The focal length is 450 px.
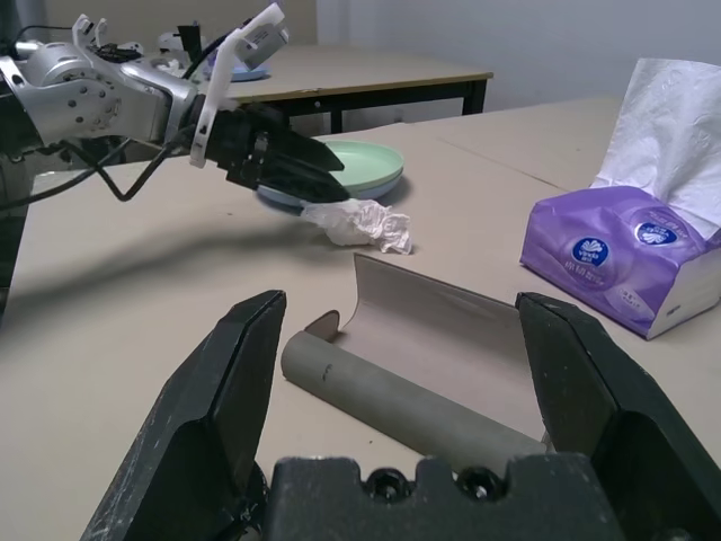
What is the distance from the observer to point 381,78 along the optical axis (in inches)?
49.83

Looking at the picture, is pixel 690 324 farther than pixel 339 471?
Yes

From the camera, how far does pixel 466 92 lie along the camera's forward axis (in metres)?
1.42

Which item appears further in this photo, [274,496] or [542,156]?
[542,156]

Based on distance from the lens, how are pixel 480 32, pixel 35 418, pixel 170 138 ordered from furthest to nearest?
pixel 480 32
pixel 170 138
pixel 35 418

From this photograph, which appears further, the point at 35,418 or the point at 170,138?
the point at 170,138

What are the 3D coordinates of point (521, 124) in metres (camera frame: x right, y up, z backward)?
(0.313, 0.278, -0.842)

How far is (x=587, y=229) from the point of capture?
0.33 m

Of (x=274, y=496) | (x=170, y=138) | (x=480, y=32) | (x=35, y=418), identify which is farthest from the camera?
(x=480, y=32)

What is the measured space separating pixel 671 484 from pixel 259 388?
3.18 inches

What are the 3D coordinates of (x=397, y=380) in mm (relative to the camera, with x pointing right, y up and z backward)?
(22, -59, -239)

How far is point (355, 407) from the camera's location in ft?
0.80

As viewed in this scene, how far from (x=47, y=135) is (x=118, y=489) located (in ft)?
1.01

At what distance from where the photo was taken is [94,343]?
0.969 feet

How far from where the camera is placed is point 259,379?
0.11 m

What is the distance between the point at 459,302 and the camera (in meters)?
0.28

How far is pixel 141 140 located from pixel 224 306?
0.14 meters

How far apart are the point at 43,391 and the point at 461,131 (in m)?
0.73

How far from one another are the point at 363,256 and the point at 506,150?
48.4 centimetres

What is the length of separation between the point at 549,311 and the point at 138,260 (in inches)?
14.47

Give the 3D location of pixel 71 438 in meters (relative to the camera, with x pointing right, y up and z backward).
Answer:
(-0.149, -0.088, -0.231)

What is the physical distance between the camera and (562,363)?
9.8cm

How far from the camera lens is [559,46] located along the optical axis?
1.52 metres
